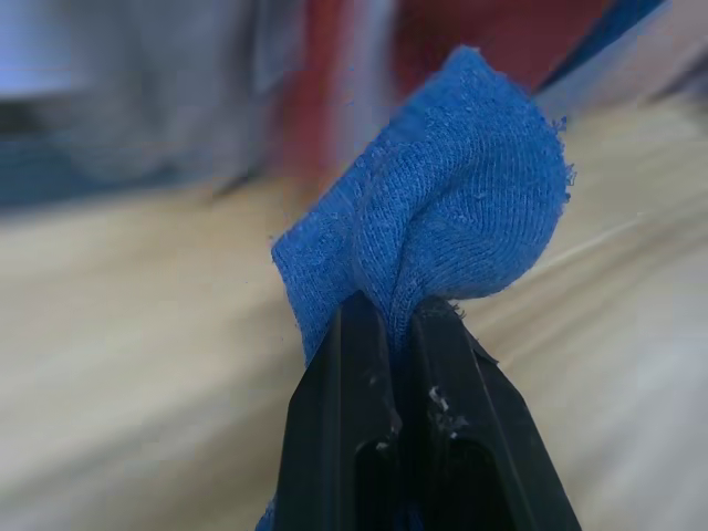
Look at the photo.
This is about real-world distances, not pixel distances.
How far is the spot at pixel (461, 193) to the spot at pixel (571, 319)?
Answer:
roughly 17.4 cm
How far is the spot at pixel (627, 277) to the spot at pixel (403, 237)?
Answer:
roughly 24.1 cm
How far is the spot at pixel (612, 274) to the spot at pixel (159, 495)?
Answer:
roughly 26.0 cm
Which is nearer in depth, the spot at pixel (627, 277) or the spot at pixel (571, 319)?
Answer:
the spot at pixel (571, 319)
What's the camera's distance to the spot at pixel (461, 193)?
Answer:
roughly 8.8 cm
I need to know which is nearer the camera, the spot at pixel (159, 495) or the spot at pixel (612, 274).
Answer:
the spot at pixel (159, 495)
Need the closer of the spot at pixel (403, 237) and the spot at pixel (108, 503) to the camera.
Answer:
the spot at pixel (403, 237)
